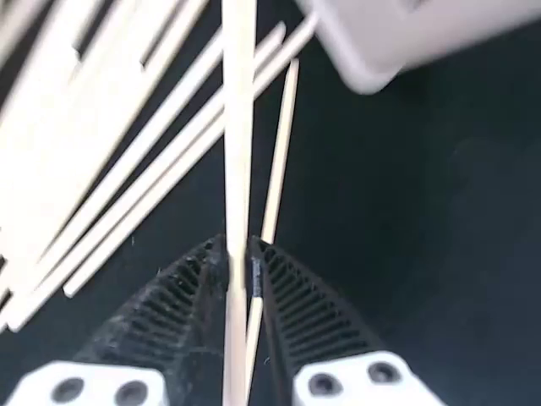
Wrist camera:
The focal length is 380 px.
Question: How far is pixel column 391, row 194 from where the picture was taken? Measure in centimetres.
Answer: 23.0

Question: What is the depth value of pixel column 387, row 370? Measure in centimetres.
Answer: 7.9

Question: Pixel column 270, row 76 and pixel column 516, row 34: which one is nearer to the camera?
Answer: pixel column 270, row 76

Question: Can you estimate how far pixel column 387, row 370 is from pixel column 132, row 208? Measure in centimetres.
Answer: 15.0

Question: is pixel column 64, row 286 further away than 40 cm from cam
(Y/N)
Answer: N.

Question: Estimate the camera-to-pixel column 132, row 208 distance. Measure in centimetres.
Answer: 19.4

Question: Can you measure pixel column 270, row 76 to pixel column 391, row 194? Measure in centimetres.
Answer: 10.0

